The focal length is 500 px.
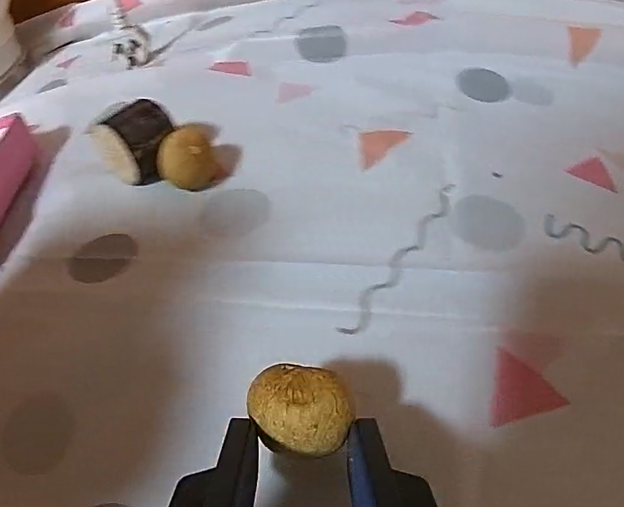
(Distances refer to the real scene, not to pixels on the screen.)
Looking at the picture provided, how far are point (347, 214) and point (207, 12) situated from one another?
11.75 inches

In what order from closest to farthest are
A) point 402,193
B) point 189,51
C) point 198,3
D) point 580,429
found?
point 580,429, point 402,193, point 189,51, point 198,3

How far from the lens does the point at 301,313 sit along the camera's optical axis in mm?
168

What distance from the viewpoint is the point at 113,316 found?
175 millimetres

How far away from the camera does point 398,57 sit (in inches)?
11.20

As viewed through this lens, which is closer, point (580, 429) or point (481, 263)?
point (580, 429)

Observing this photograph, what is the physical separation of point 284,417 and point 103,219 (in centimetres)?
14.7

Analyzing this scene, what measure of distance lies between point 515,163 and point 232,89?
0.164 m

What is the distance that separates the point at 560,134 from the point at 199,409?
0.213 m

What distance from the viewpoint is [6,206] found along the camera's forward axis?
9.28 inches

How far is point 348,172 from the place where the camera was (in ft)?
0.722

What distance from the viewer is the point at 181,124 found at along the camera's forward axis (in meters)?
0.266

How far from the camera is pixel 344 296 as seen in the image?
6.77 inches

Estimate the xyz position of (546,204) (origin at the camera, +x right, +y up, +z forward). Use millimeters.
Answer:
(100, 22, 196)

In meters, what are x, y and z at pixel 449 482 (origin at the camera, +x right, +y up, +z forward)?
(0.038, -0.062, 0.122)

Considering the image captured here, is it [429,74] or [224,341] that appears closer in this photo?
[224,341]

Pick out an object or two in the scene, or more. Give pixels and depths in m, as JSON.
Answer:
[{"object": "patterned cloth", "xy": [556, 262], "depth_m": 0.174}, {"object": "small tan fruit", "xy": [187, 156], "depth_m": 0.211}]

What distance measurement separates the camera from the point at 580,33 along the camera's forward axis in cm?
25.4
